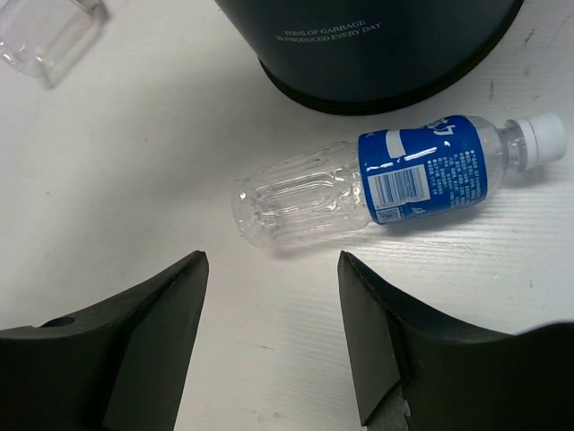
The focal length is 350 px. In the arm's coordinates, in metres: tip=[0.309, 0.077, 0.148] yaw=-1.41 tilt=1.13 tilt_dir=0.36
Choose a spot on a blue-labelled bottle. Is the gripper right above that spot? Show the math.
Blue-labelled bottle: pixel (395, 175)
Where the gripper would land: (349, 275)
Error right in the image ≈ 0.045 m
Error up in the image ≈ 0.055 m
Image right, in the arm's axes = (cos(yaw), sin(yaw)) = (cos(-1.41), sin(-1.41)) = (0.160, -0.987)
Image up, in the arm's axes = (-sin(yaw), cos(yaw)) = (0.987, 0.160)
Move = error right * image right + error up * image up = 0.045 * (0.160, -0.987) + 0.055 * (0.987, 0.160) = (0.061, -0.036) m
Target = tip + move = (0.309, 0.077) + (0.061, -0.036) = (0.370, 0.041) m
Length of the move = sqrt(0.061^2 + (-0.036)^2) = 0.071 m
Lined up (within 0.02 m)? 0.071 >= 0.02, so no
